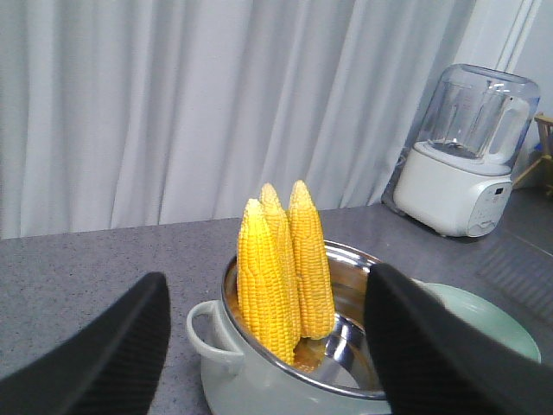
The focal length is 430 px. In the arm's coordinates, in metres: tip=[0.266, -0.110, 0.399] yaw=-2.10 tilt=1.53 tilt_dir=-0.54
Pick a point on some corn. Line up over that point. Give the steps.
Corn: pixel (306, 229)
Where the gripper would land: below the picture
Gap right in the picture ≈ 0.083 m
Gap up in the picture ≈ 0.331 m
Picture right, in the arm's axes = (cos(yaw), sin(yaw)) = (cos(-2.10), sin(-2.10)) = (-0.505, -0.863)
Picture up, in the arm's axes = (-sin(yaw), cos(yaw)) = (0.863, -0.505)
Move = gap right × picture right + gap up × picture up = 0.083 × (-0.505, -0.863) + 0.331 × (0.863, -0.505) = (0.244, -0.239) m
Target = tip + move = (0.266, -0.110) + (0.244, -0.239) = (0.510, -0.349) m
Length of the move = √(0.244² + (-0.239)²) = 0.342 m
Lined up to begin with (within 0.02 m)? 0.342 ≥ 0.02, so no
